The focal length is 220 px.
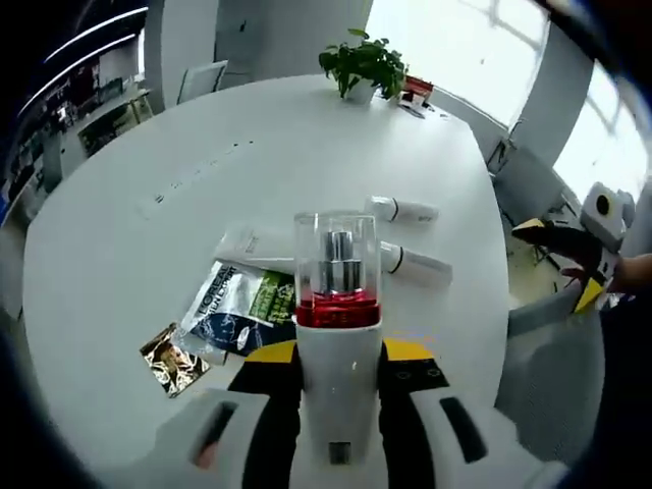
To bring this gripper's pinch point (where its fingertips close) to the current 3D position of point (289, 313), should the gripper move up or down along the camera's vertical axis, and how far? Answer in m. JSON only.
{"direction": "down", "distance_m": 0.021}

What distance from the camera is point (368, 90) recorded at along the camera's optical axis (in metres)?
0.707

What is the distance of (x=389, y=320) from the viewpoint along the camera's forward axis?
0.744ft

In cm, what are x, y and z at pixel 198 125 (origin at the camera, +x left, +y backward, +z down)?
(36.4, -44.4, -32.4)

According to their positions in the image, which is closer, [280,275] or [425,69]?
[280,275]

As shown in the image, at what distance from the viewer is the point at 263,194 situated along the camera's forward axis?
313mm

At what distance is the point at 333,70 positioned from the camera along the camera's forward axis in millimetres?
681

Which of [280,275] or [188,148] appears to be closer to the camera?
[280,275]

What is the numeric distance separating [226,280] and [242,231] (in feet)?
0.242

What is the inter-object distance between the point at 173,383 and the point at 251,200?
266 millimetres

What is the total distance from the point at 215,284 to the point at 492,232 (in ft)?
1.693

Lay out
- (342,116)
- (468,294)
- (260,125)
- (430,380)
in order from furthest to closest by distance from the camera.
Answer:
(342,116) → (260,125) → (468,294) → (430,380)

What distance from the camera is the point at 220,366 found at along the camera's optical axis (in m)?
0.163

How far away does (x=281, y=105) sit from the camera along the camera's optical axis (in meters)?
0.593

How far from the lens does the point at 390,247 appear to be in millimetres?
255

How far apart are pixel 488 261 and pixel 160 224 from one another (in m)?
0.551

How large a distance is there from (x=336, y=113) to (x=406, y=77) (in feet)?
3.288

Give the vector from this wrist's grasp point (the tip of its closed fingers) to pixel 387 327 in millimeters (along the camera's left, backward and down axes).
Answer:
(-67, -97, 43)

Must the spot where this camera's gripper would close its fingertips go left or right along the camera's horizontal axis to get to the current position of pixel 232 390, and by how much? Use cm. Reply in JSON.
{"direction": "left", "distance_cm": 3.3}

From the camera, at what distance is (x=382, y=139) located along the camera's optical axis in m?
0.533

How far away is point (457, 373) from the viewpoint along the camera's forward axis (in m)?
0.192

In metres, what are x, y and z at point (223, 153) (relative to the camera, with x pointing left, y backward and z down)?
(0.216, -0.369, -0.182)

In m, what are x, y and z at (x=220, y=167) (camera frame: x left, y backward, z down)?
(0.201, -0.340, -0.139)

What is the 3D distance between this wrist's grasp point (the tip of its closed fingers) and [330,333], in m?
0.045

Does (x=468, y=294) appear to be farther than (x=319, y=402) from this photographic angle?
Yes

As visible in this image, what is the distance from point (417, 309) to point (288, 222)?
0.202 meters

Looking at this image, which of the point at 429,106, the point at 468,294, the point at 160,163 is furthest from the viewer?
the point at 429,106
